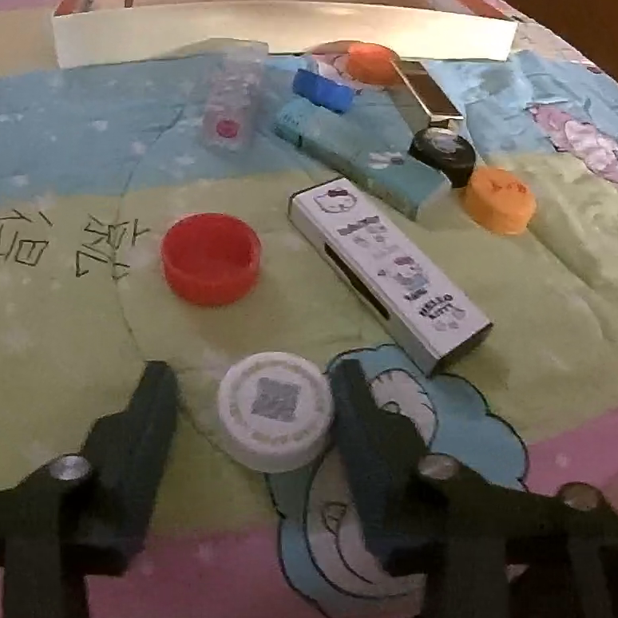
(1) check: width of the red cap at (x=210, y=255) < 0.01 m? (yes/no)
Solution: no
(2) I'd like to know which is nearer the camera: the white round cap at (x=271, y=400) or the red cap at (x=210, y=255).
Solution: white round cap
(3) Compute the norm of the vector from the white round cap at (x=271, y=400) to the red cap at (x=210, y=255). (in m) Roughly is fine.
Solution: 0.05
